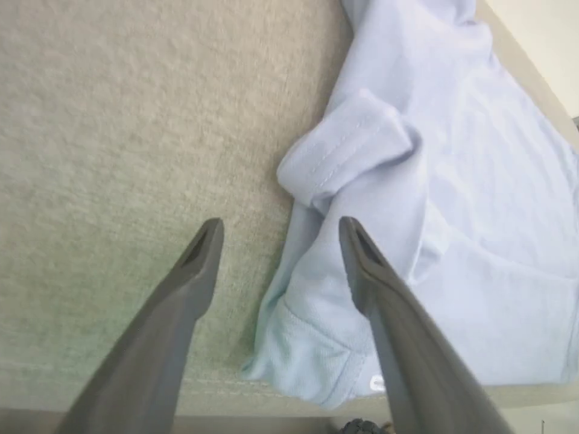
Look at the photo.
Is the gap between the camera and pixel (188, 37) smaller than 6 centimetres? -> Nope
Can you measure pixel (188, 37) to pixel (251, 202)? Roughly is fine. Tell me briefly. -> Roughly 8 centimetres in a straight line.
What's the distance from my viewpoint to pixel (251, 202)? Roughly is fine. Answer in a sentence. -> The depth is 13 centimetres.
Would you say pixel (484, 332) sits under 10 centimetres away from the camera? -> Nope
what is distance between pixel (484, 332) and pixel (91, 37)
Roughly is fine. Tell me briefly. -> Around 31 centimetres, point to point.
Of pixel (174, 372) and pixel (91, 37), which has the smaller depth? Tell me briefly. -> Closer: pixel (174, 372)
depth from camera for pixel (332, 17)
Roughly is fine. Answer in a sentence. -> It's about 17 centimetres away.
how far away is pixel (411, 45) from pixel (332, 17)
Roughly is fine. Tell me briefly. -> Straight line: 5 centimetres.
